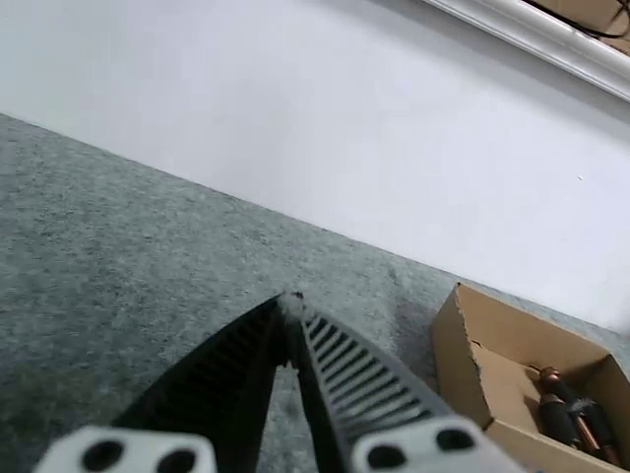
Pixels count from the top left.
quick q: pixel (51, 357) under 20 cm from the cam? no
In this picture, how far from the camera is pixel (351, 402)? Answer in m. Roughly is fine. It's roughly 0.09 m from the lens.
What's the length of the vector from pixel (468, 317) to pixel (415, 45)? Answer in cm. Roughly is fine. My estimate is 26 cm.
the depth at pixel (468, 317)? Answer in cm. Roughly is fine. About 41 cm from the camera.
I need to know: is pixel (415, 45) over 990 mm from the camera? no
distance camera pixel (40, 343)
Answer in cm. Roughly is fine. Its depth is about 25 cm.
